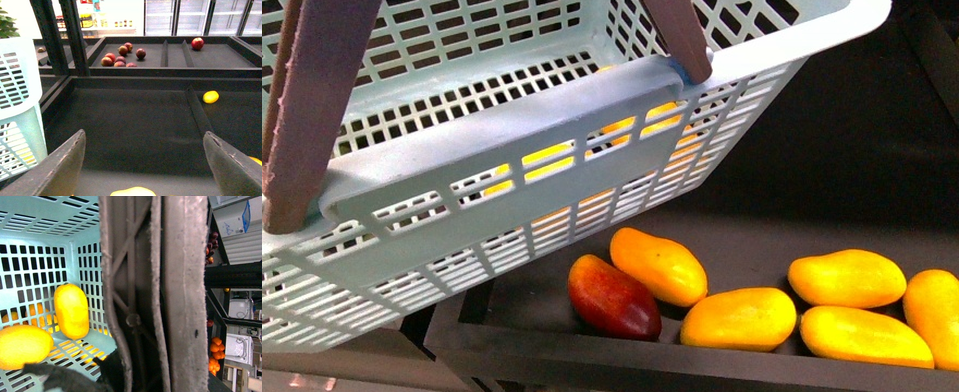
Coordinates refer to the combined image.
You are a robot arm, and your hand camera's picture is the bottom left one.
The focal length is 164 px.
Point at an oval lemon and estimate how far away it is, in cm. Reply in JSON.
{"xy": [22, 346], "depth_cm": 23.3}
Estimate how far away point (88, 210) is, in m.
0.195
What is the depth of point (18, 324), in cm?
28.0
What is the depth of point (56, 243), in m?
0.300
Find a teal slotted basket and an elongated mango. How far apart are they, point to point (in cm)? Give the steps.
Teal slotted basket: at (49, 220), depth ~ 21.5 cm
Elongated mango: at (71, 311), depth ~ 29.6 cm
Difference in the image plane ~ 12.9 cm
Depth difference = 29.6 - 21.5 = 8.1 cm
Distance = sqrt(difference in the image plane**2 + depth difference**2) = sqrt(12.9**2 + 8.1**2) = 15.2 cm
